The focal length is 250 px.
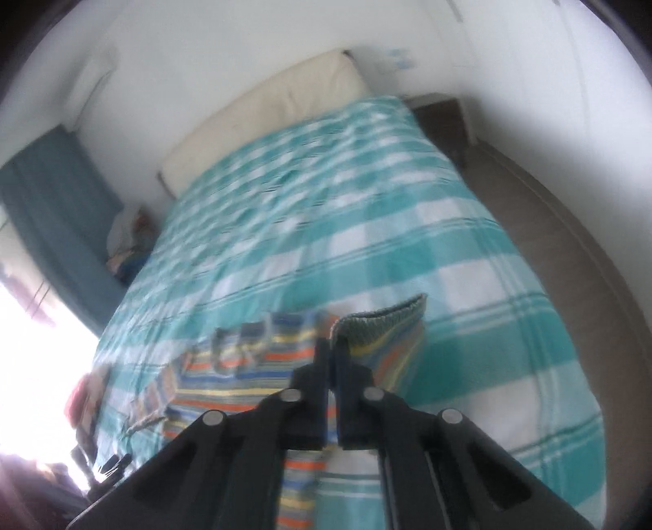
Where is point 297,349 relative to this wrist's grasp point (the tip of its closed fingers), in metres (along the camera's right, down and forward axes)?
(-0.050, 0.068, 0.229)

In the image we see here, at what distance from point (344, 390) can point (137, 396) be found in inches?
28.50

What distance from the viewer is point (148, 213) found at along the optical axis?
79.22 inches

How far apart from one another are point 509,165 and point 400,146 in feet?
3.068

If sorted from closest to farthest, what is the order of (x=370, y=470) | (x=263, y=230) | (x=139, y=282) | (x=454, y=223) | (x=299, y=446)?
(x=299, y=446)
(x=370, y=470)
(x=454, y=223)
(x=263, y=230)
(x=139, y=282)

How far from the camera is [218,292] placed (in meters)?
0.590

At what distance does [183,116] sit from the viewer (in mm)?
1367

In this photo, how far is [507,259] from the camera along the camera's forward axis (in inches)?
11.11

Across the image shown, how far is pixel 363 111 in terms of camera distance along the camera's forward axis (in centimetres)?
106.5

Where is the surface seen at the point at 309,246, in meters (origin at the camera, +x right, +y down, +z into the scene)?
(-0.042, -0.067, 0.524)

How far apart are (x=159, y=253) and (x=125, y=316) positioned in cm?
54.6

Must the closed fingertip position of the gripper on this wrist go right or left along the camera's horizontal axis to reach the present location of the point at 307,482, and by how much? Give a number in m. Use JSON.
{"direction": "left", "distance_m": 0.027}

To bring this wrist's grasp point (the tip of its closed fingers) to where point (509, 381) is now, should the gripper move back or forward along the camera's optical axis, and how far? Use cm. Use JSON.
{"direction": "forward", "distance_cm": 6.3}

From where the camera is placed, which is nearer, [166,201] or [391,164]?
[391,164]

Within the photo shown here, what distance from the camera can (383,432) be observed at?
0.202ft

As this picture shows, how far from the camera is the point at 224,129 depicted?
52.44 inches

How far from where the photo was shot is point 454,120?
106.6 centimetres

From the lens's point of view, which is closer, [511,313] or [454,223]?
[511,313]

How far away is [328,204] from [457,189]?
0.324 metres

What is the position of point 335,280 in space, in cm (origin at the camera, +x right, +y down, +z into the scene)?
(1.0, 0.4, 41.5)

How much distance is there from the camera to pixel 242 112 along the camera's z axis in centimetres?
126.8

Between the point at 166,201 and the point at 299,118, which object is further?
the point at 166,201

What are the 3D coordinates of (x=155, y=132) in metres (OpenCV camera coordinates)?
(-1.446, -1.210, 1.428)

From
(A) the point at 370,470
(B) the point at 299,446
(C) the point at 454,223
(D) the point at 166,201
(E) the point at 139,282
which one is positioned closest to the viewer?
(B) the point at 299,446

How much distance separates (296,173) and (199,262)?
0.544 metres

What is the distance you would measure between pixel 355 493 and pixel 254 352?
0.905 feet

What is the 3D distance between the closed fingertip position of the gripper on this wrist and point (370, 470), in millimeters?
191
